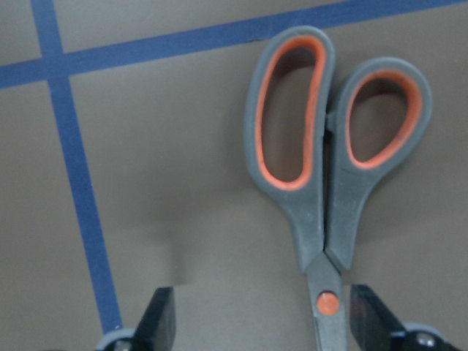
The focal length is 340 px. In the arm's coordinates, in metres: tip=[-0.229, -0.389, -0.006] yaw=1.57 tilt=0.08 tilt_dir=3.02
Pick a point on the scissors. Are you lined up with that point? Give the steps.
Scissors: at (324, 241)
Spot straight below the gripper: (260, 297)
Error right in the image ~ 0.029 m
Error up in the image ~ 0.028 m
Image right, in the arm's axes = (cos(yaw), sin(yaw)) = (cos(1.57), sin(1.57)) = (0.001, 1.000)
Image up, in the arm's axes = (-sin(yaw), cos(yaw)) = (-1.000, 0.001)
Move = error right * image right + error up * image up = 0.029 * (0.001, 1.000) + 0.028 * (-1.000, 0.001) = (-0.028, 0.029) m
Target = tip + move = (-0.229, -0.389) + (-0.028, 0.029) = (-0.257, -0.360) m
Length of the move = sqrt((-0.028)**2 + 0.029**2) = 0.040 m
Lined up (within 0.02 m)? 0.040 >= 0.02, so no
